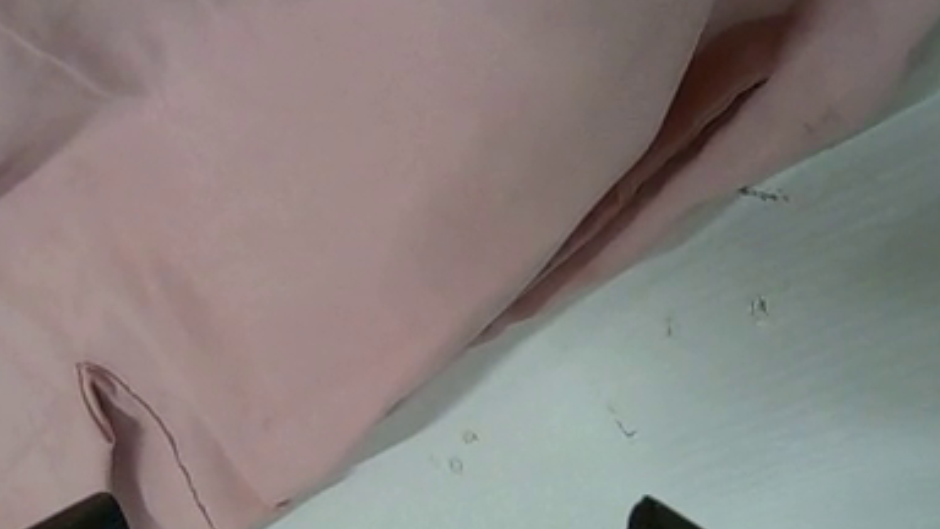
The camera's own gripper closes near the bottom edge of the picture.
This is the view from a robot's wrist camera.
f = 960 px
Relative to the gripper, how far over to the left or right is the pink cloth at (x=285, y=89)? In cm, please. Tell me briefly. 2.1 cm to the left.
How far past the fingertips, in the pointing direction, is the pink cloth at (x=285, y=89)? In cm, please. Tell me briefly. 9.6 cm more.
